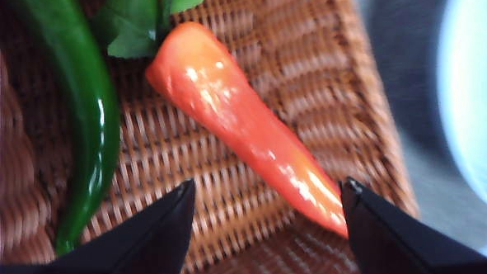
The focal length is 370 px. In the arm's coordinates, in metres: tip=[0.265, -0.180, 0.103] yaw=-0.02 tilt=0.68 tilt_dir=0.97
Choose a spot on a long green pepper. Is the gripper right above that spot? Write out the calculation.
Long green pepper: pixel (70, 90)
Going straight down, the gripper lands at: (208, 190)
Error right in the picture ≈ -0.070 m
Error up in the picture ≈ 0.044 m
Picture right, in the arm's axes = (cos(yaw), sin(yaw)) = (cos(-0.02), sin(-0.02)) = (1.000, -0.020)
Picture up, in the arm's axes = (-sin(yaw), cos(yaw)) = (0.020, 1.000)
Move = error right * picture right + error up * picture up = -0.070 * (1.000, -0.020) + 0.044 * (0.020, 1.000) = (-0.069, 0.045) m
Goal = tip + move = (0.265, -0.180) + (-0.069, 0.045) = (0.196, -0.135) m
Distance to move = sqrt((-0.069)^2 + 0.045^2) = 0.082 m
Lined up (within 0.02 m)? 0.082 >= 0.02, so no
